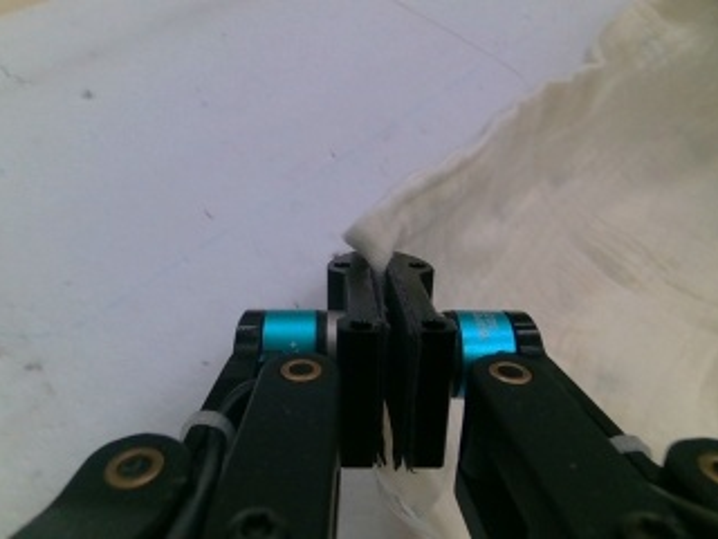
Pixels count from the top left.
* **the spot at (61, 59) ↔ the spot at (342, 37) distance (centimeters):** 15.4
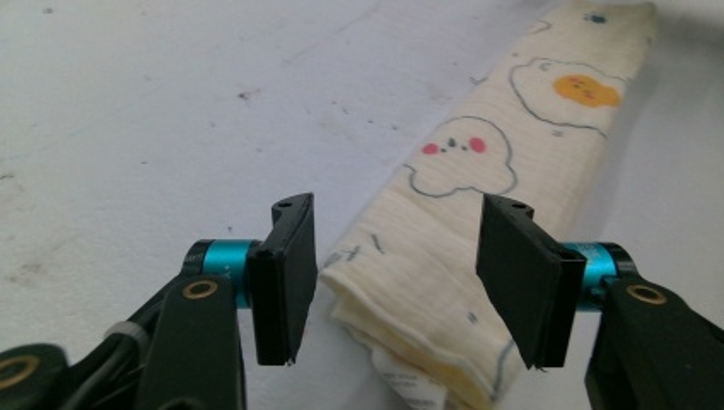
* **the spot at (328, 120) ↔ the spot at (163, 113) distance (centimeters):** 8.9
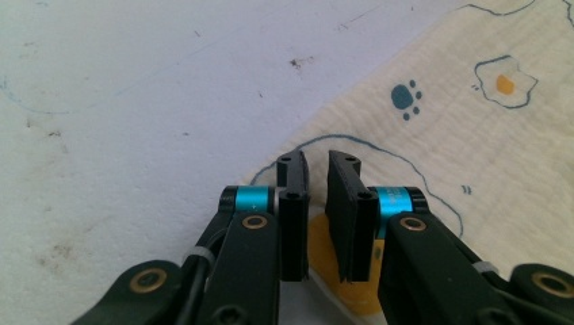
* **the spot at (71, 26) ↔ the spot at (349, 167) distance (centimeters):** 17.6
